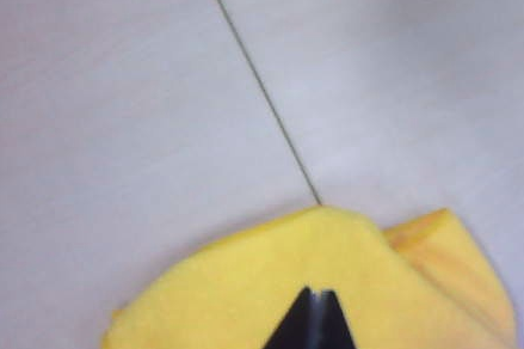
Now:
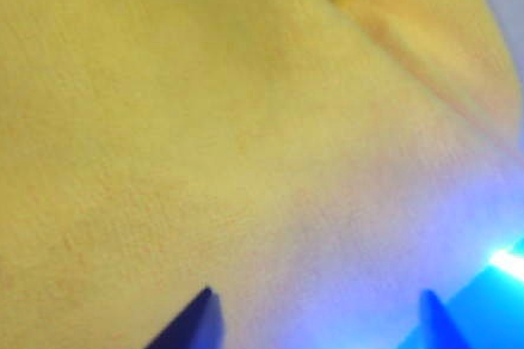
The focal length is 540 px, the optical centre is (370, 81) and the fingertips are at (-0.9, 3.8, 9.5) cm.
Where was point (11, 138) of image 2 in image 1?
[226, 325]
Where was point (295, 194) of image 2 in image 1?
out of view
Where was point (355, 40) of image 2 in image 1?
[408, 274]
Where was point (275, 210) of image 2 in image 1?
out of view
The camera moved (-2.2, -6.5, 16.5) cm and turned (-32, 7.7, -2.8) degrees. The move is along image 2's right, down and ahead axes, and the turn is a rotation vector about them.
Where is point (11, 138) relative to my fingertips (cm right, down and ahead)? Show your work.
In image 1: (226, 325)
Lens distortion: small
Corrected for the turn = (226, 325) rotated by (32, -7.7, 2.8) degrees = (154, 3)
Shift in x = 154 - 11 = 143 px
Pixels from centre = 154 - 370 = -216 px
Depth = (focal length * move right - pixels from centre * move ahead) / shift = (540 * (-2.2) - (-216) * 16.5) / 143 = (-1188 - (-3564)) / 143 = 2376 / 143 = 16.6 cm
Right of the camera = (x - centre x) * depth / focal length = (11 - 370) * 16.6 / 540 = -11.0 cm
Down from the camera = (y - centre y) * depth / focal length = (138 - 81) * 16.6 / 540 = 1.8 cm
From the fingertips = (right, down, depth) - fingertips = (-11.0, 1.8, 16.6) - (-0.9, 3.8, 9.5) = (-10.1, -2.0, 7.1) cm
Is that point where the fingertips would close? no
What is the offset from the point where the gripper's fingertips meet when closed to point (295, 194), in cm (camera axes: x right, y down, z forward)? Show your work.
In image 1: out of view, so can't triangulate
Depth by eye ≈ 19.0 cm
Right of the camera = (x - centre x) * depth / focal length = (295 - 370) * 19.0 / 540 = -2.6 cm
Down from the camera = (y - centre y) * depth / focal length = (194 - 81) * 19.0 / 540 = 4.0 cm
From the fingertips = (right, down, depth) - fingertips = (-2.6, 4.0, 19.0) - (-0.9, 3.8, 9.5) = (-1.7, 0.2, 9.5) cm
Is that point where the fingertips would close? no
